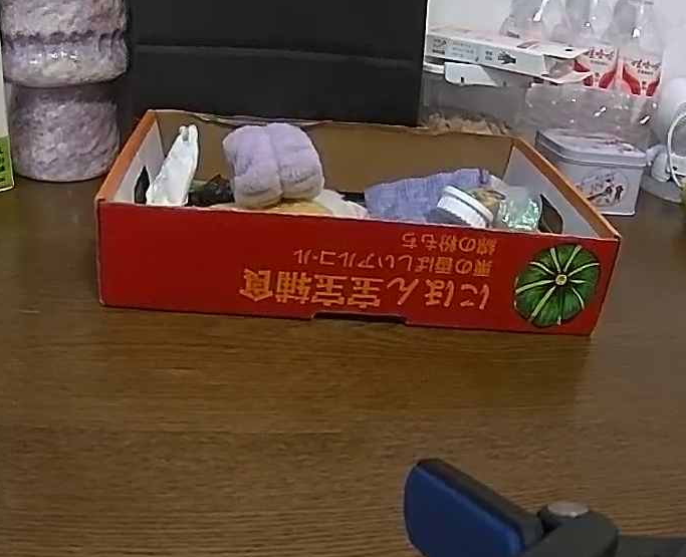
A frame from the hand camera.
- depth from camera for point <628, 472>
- About 36.5 cm.
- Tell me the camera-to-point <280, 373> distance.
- About 40.7 cm.
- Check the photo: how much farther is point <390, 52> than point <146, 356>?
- About 22.8 cm.
